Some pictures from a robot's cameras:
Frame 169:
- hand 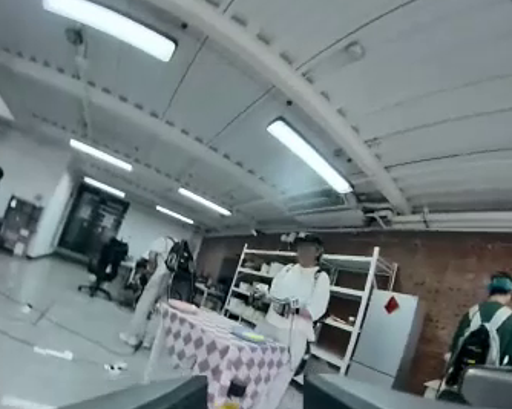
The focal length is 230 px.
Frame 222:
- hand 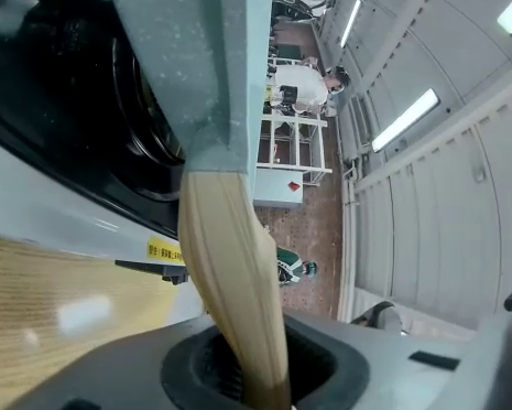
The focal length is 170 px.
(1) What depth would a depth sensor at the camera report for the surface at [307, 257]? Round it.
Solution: 2.6m
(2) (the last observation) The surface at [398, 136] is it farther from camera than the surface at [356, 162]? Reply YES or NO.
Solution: NO
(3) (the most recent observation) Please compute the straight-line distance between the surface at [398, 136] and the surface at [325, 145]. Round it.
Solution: 1.6m
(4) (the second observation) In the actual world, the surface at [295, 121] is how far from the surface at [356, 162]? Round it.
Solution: 1.3m
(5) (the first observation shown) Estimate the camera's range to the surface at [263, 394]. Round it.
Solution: 1.1m
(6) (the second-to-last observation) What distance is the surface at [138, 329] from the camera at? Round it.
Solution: 2.0m
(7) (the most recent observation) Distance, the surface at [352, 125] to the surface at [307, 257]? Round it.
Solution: 2.6m
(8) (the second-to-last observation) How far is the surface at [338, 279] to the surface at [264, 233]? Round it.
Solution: 2.0m
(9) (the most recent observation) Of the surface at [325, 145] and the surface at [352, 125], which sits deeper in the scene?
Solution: The surface at [325, 145]
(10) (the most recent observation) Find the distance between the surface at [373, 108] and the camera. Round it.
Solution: 2.4m
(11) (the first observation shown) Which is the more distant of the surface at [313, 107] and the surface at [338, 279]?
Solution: The surface at [338, 279]
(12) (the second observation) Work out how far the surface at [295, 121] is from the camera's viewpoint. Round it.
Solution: 2.6m
